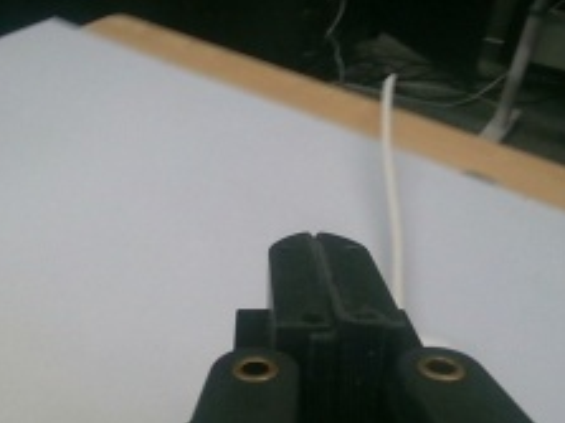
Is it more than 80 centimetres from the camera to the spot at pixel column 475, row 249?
No.
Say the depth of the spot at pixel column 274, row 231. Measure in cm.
41.3 centimetres.
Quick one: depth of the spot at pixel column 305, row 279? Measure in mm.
88 millimetres.
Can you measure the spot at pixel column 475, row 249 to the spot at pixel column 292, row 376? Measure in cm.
37.2 centimetres.
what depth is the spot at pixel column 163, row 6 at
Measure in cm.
176.0 centimetres.
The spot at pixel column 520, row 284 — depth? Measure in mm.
386 millimetres.
